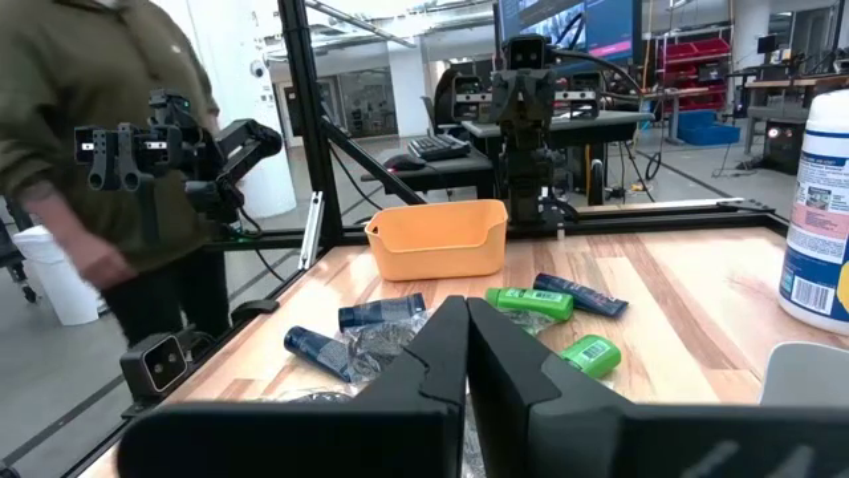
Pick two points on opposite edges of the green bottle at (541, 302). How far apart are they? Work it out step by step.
Actual size ≈ 9.8 cm
Edges: (487, 292), (572, 309)
Size in the image = √((572 − 487)² + (309 − 292)²) = 87 px
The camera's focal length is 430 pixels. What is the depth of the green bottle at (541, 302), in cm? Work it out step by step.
Depth = focal length × actual size ÷ size in the image = 430 × 9.8 ÷ 87 = 48.4 cm
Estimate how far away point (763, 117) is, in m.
4.272
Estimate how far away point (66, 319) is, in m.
2.562
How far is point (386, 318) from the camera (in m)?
0.501
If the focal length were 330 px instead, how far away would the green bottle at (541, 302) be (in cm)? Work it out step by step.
Depth = focal length × actual size ÷ size in the image = 330 × 9.8 ÷ 87 = 37.2 cm
